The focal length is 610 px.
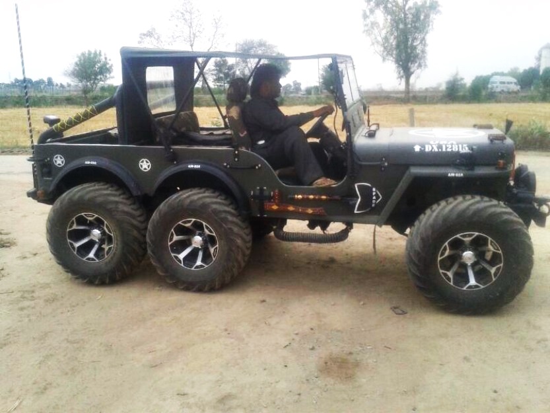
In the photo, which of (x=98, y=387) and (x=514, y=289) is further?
(x=514, y=289)

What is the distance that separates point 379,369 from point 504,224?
1.64 m

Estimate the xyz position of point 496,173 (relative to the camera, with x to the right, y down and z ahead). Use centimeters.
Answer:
(188, -28, 517)

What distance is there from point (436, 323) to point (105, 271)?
3178 mm

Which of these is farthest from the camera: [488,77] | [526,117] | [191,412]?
[488,77]

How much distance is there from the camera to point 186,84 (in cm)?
695

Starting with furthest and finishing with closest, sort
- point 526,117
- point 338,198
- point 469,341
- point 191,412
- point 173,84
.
1. point 526,117
2. point 173,84
3. point 338,198
4. point 469,341
5. point 191,412

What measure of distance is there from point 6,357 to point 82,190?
6.24 ft

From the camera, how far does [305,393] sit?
13.2 feet

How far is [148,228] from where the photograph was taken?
19.0 feet

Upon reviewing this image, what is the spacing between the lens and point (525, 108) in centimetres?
1908

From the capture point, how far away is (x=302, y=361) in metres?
4.45

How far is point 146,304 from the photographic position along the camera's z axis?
221 inches

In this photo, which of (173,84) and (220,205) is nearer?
(220,205)

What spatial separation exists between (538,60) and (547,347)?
1305 inches

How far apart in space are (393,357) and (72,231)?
3443mm

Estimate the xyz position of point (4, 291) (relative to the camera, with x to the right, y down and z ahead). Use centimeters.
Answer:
(-265, 83, 598)

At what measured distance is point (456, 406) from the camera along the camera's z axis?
3.83m

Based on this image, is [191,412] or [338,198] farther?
[338,198]

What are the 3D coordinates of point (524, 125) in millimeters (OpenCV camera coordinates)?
(6173, -1992, 15117)

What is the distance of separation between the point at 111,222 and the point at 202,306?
1280 millimetres

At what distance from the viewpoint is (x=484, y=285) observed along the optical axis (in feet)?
16.7

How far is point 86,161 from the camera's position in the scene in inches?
236
